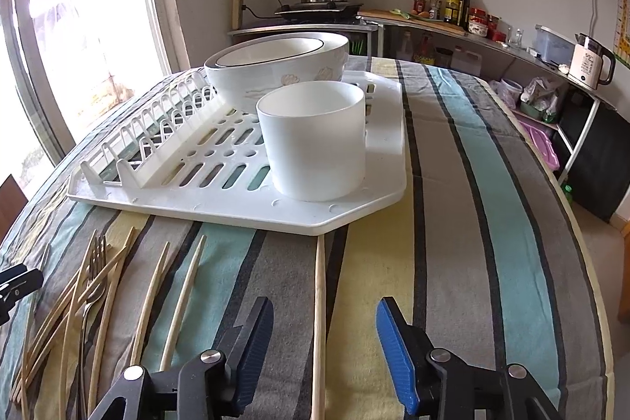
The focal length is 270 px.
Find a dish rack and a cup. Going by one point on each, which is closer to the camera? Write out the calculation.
Dish rack: pixel (189, 157), depth ~ 23.2 cm
Cup: pixel (313, 123), depth ~ 13.2 cm
Comparison: 13.2 < 23.2
Answer: cup
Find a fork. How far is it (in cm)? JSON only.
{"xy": [99, 260], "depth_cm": 15.9}
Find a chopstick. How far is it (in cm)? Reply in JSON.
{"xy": [174, 329], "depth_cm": 13.1}
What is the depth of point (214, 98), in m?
0.29
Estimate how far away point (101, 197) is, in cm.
19.9
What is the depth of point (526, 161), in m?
0.22
